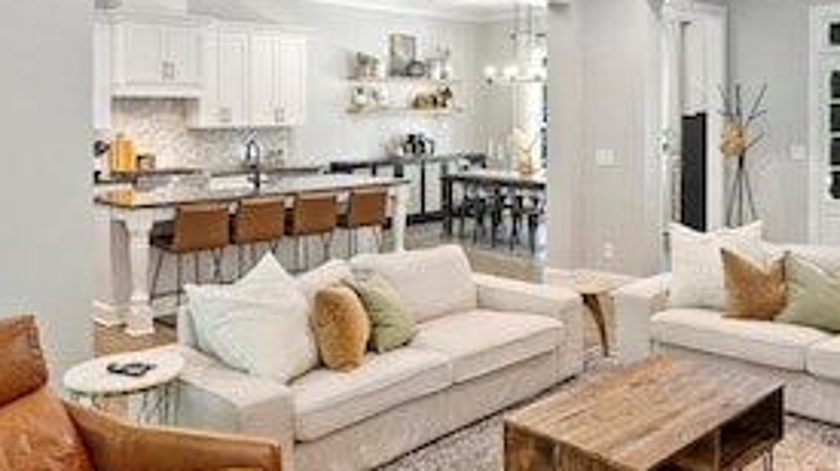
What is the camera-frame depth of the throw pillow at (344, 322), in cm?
351.6
